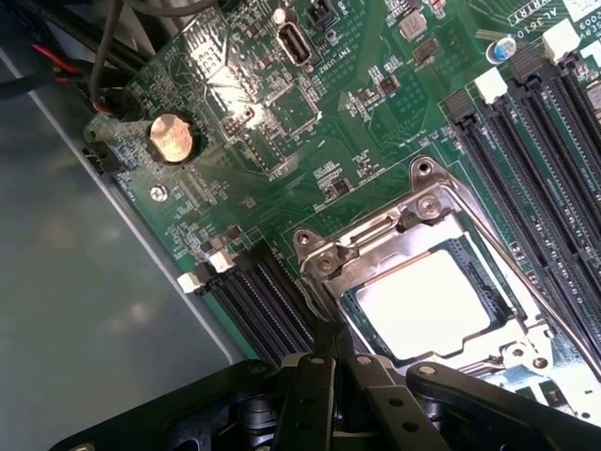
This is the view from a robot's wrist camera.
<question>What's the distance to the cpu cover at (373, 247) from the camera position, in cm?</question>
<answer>14.5 cm</answer>
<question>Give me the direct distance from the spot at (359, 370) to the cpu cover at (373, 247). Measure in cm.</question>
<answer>5.3 cm</answer>
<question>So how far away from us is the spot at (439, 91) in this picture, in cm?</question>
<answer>12.8 cm</answer>
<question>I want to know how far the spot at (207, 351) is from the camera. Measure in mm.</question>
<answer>172 mm</answer>
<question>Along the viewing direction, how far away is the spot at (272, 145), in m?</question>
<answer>0.148 m</answer>
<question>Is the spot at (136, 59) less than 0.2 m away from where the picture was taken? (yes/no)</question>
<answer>yes</answer>
